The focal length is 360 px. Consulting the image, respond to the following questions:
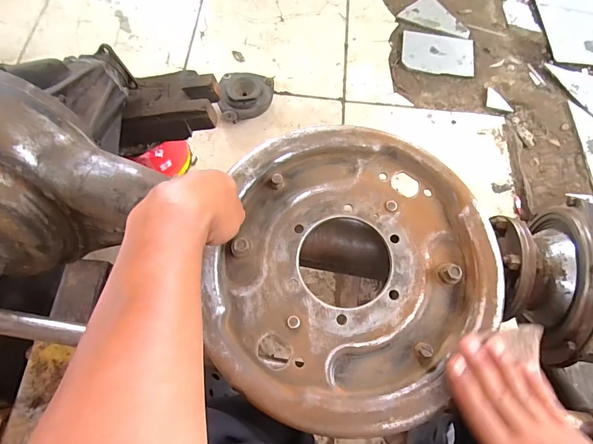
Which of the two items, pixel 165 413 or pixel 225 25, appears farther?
pixel 225 25

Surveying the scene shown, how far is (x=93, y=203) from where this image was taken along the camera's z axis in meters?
0.387

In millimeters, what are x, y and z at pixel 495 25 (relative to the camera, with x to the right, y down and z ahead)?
(558, -551, 1016)

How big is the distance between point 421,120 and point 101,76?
0.682 meters

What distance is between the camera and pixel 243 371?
1.044 feet

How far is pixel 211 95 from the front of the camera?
2.014 ft

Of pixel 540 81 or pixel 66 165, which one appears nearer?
pixel 66 165

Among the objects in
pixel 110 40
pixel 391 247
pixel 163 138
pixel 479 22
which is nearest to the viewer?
pixel 391 247

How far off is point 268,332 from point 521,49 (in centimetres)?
107.0

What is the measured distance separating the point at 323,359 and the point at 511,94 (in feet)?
2.979

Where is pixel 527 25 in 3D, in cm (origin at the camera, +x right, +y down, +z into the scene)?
(64.7, -55.0, 101.4)

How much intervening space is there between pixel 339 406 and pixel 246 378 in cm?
8.4

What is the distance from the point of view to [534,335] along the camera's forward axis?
1.138 ft

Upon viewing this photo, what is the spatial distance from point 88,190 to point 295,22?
810 millimetres

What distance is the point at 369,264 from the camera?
1.323 feet

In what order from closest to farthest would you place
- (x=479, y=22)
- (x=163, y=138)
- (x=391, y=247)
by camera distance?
(x=391, y=247)
(x=163, y=138)
(x=479, y=22)

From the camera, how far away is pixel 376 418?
0.308 metres

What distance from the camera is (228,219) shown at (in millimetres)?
275

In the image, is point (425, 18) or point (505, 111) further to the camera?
point (425, 18)

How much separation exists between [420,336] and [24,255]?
0.433m

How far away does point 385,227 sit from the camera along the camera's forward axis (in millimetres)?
376

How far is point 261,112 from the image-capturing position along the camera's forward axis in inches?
32.90

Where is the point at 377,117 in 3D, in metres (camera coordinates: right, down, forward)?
(0.194, -0.252, 0.870)
